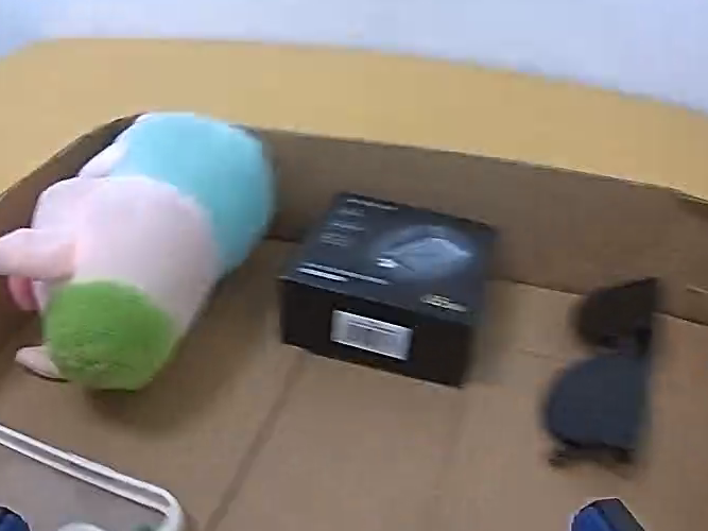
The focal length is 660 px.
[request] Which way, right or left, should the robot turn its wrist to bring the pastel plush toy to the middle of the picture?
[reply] left
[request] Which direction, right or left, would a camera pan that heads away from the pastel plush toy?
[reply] right
